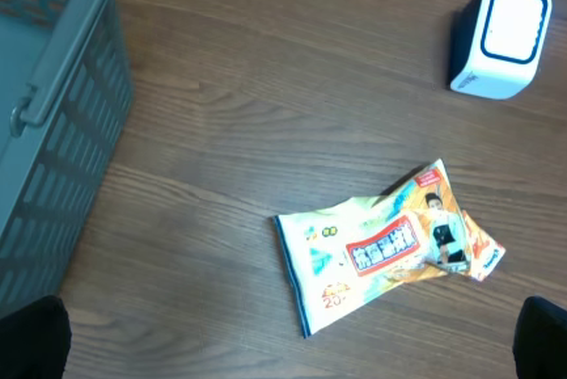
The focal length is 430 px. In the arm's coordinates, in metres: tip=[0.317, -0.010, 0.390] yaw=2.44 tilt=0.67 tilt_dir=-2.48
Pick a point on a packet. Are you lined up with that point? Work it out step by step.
Packet: pixel (375, 243)
Where the gripper would land if lowered straight down: (223, 267)
Gap right in the image ≈ 0.164 m
Gap up in the image ≈ 0.030 m
Image right, in the arm's axes = (cos(yaw), sin(yaw)) = (cos(2.44), sin(2.44)) = (-0.764, 0.645)
Image up, in the arm's axes = (-sin(yaw), cos(yaw)) = (-0.645, -0.764)
Move = gap right × image right + gap up × image up = 0.164 × (-0.764, 0.645) + 0.030 × (-0.645, -0.764) = (-0.145, 0.083) m
New position = tip + move = (0.317, -0.010) + (-0.145, 0.083) = (0.172, 0.073) m
Distance to move = √((-0.145)² + 0.083²) = 0.167 m
Lined up (within 0.02 m)? 0.167 ≥ 0.02, so no
